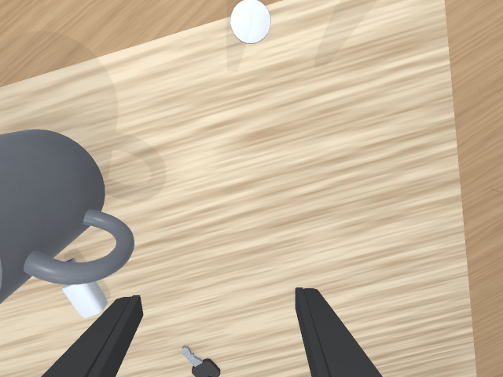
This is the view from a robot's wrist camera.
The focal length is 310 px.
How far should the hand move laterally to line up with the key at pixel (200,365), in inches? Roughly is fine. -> Approximately 1 in left.
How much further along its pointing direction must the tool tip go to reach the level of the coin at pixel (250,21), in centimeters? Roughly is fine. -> Estimated 13 cm.
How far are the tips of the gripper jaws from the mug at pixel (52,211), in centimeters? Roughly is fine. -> 11 cm from the fingertips.
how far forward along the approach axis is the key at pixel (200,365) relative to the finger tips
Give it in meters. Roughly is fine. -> The key at pixel (200,365) is 0.13 m ahead.
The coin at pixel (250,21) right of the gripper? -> Yes
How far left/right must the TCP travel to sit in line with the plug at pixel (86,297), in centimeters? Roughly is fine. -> Best guess: 10 cm left.
